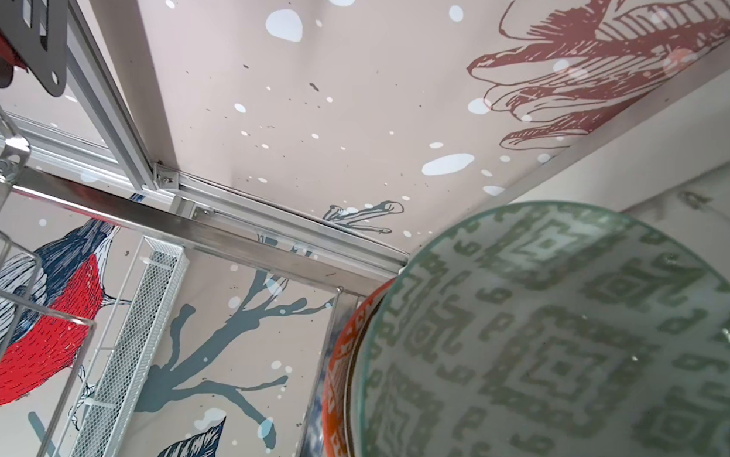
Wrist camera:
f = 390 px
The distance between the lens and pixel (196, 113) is 46.8 centimetres.
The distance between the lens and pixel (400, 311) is 11.6 centimetres.
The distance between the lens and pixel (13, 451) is 48.1 centimetres.
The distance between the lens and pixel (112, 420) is 48.1 centimetres.
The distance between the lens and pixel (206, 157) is 55.6 centimetres.
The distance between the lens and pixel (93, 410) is 48.3 centimetres.
